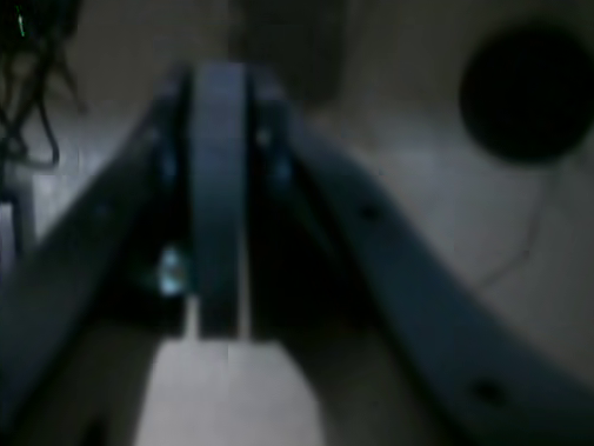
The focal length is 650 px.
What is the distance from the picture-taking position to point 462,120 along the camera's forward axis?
0.807m

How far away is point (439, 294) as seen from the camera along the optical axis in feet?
0.231

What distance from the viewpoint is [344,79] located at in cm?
76.0

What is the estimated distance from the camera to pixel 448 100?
0.797 m

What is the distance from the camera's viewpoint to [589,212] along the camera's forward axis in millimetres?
879

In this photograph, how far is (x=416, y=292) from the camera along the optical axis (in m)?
0.070

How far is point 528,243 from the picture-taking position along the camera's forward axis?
2.857 feet
